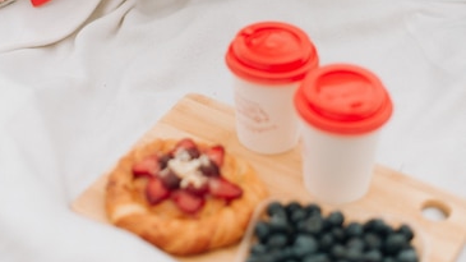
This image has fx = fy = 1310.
Question: Is the white coffee cup with red lid located at [340, 129] further away from the camera than the spot at pixel [204, 45]? Return a boolean.
Answer: False

Question: Depth comparison between the spot at pixel [291, 1] and the red plastic lid located at [344, 100]: which is farther?
Answer: Of the spot at pixel [291, 1] and the red plastic lid located at [344, 100], the more remote from the camera is the spot at pixel [291, 1].

Question: Between the spot at pixel [26, 7] and the fruit pastry, which is at greater depth?
Answer: Of the spot at pixel [26, 7] and the fruit pastry, the more distant from the viewpoint is the spot at pixel [26, 7].

Question: Is the spot at pixel [337, 82] more than 200 cm from where the picture was taken? Return a boolean.
Answer: False

Question: Using depth, how far is the spot at pixel [204, 45] from the red plastic lid located at [344, 100]?
Answer: As the crow flies, the spot at pixel [204, 45] to the red plastic lid located at [344, 100] is 32.3 cm.

